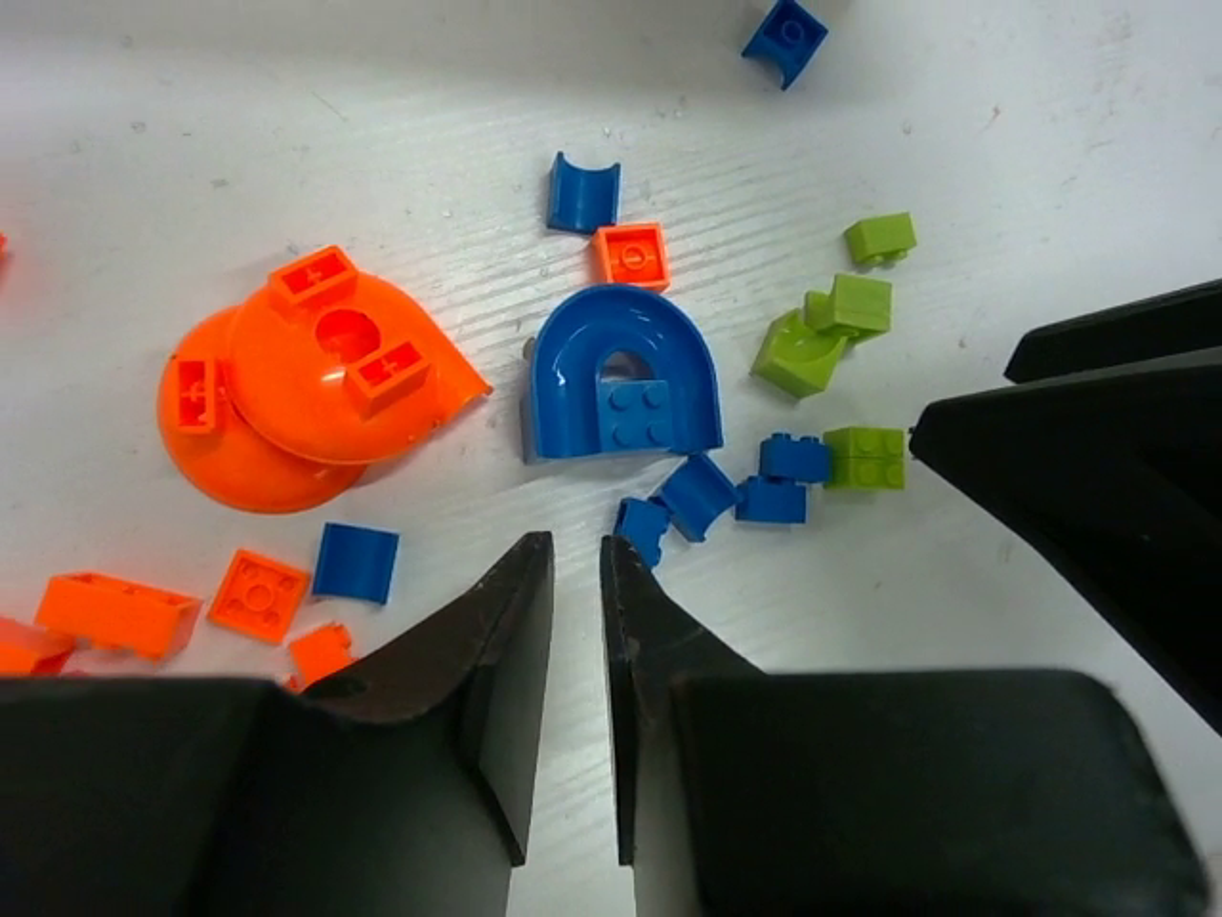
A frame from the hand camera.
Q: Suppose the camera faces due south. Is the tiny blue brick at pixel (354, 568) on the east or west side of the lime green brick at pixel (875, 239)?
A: east
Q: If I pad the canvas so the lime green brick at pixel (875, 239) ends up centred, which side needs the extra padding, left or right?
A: right
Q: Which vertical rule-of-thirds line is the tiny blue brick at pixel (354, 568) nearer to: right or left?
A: left
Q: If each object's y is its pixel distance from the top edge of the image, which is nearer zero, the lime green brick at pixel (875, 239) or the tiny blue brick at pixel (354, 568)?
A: the lime green brick
